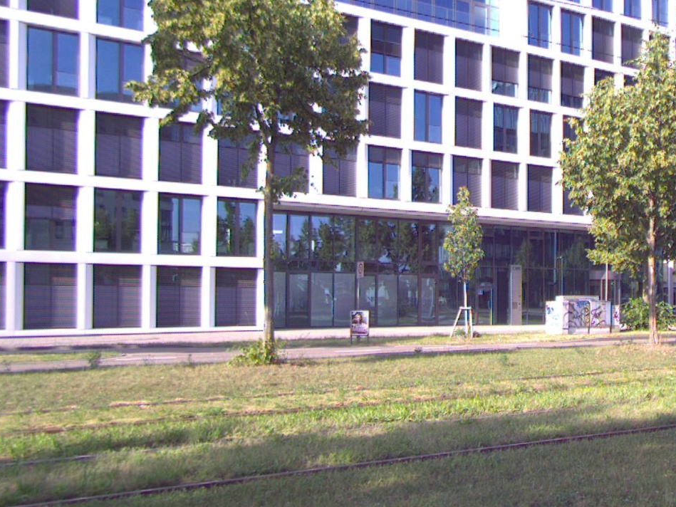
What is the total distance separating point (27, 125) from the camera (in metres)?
34.8

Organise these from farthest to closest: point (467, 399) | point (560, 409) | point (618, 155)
point (618, 155) > point (467, 399) > point (560, 409)

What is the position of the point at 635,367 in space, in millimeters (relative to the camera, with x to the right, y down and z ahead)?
(5426, 2002, 12078)

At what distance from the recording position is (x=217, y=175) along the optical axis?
37.5 metres

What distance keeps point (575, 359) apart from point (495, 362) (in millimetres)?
1736

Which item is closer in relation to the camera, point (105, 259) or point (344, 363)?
point (344, 363)

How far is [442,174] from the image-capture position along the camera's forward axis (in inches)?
1628

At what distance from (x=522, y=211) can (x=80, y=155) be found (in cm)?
2447

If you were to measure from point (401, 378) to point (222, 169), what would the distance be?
90.0ft

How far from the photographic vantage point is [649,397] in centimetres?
849

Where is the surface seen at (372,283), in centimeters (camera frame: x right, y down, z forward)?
(216, 174, 4202)

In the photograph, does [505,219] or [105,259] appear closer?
[105,259]

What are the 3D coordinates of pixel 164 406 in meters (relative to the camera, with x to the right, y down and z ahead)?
(-2.04, 1.79, 9.01)

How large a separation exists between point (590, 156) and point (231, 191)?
23.0 m

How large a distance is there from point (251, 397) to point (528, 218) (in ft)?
121

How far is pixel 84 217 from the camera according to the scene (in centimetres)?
3511

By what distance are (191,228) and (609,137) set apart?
24685mm

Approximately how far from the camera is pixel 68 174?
34997 mm

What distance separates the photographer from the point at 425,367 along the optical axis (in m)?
12.9

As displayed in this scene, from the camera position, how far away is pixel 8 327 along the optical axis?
3394 centimetres

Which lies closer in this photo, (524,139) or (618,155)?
(618,155)

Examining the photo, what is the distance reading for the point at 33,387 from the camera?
11.0 m

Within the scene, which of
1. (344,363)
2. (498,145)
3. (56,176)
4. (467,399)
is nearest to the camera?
(467,399)
